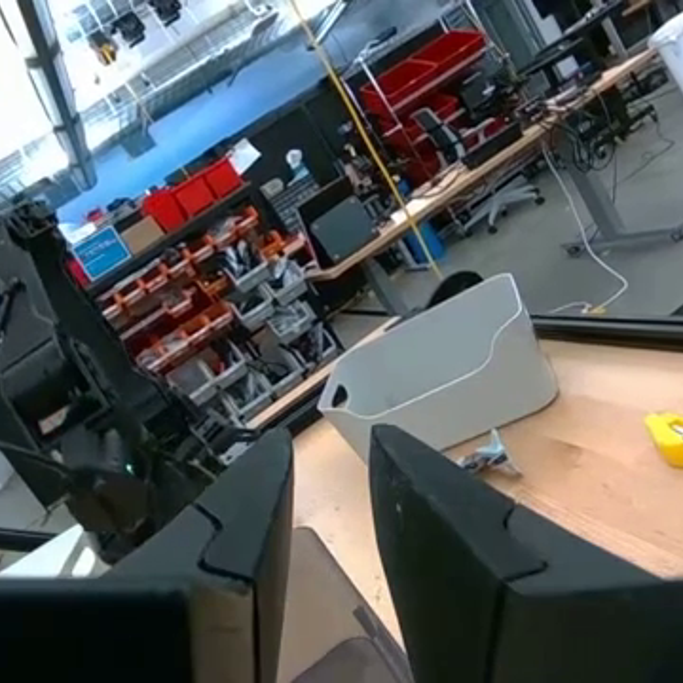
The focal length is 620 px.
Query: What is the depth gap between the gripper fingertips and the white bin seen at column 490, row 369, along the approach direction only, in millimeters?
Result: Something like 352 millimeters.
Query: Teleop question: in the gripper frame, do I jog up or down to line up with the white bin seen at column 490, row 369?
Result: Move the gripper down.
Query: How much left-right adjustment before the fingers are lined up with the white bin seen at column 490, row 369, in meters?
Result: Close to 0.164 meters to the right.
